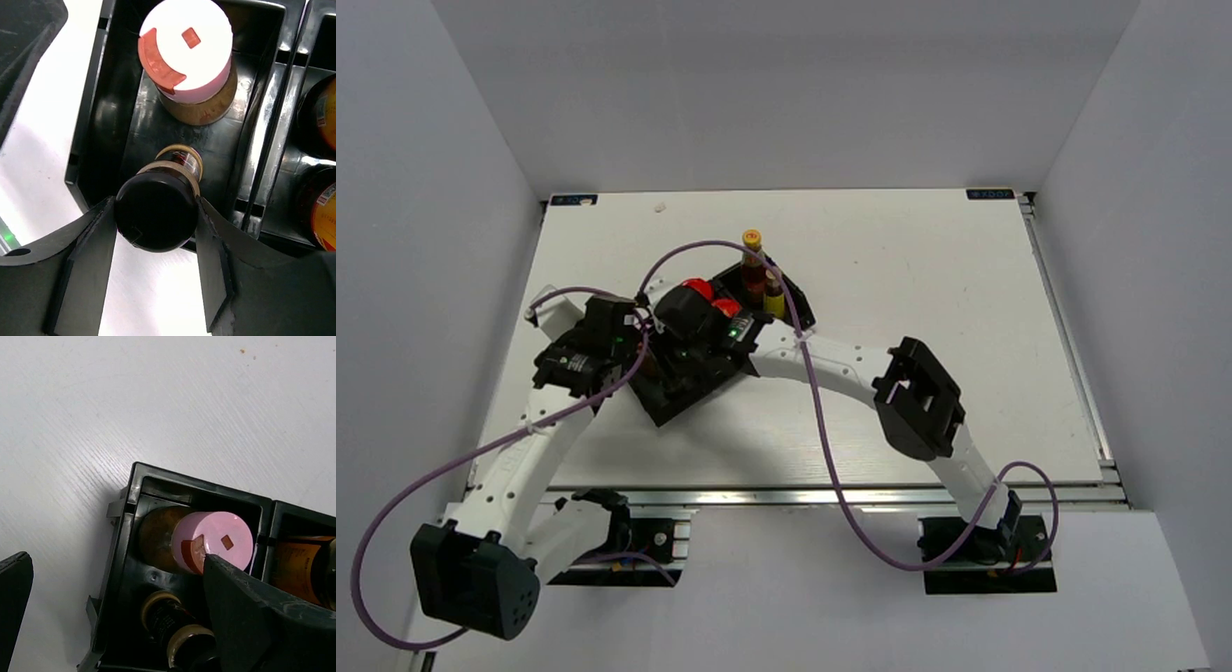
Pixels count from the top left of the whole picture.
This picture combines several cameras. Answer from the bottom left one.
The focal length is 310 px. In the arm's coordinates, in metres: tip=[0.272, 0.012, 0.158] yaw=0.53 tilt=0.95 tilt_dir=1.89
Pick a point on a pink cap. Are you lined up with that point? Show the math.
Pink cap: at (212, 542)
Going straight down, the gripper lands at: (80, 547)
Error right in the picture ≈ 0.075 m
Error up in the picture ≈ 0.007 m
Picture right, in the arm's axes = (cos(yaw), sin(yaw)) = (cos(0.53), sin(0.53)) = (0.863, 0.506)
Picture up, in the arm's axes = (-sin(yaw), cos(yaw)) = (-0.506, 0.863)
Move = error right × picture right + error up × picture up = 0.075 × (0.863, 0.506) + 0.007 × (-0.506, 0.863) = (0.061, 0.044) m
Target = tip + move = (0.272, 0.012) + (0.061, 0.044) = (0.333, 0.056) m
Length of the move = √(0.061² + 0.044²) = 0.075 m
Lined up (within 0.02 m)? 0.075 ≥ 0.02, so no
